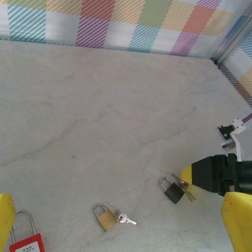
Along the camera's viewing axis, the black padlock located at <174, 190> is 39.3 centimetres out.
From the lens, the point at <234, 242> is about 8.9 centimetres away.
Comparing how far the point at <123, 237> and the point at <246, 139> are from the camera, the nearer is the point at <123, 237>.
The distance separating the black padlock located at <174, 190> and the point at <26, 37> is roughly 53.2 centimetres.
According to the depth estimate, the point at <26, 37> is 54.1 centimetres from the camera.
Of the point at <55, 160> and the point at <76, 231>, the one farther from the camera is the point at <55, 160>.
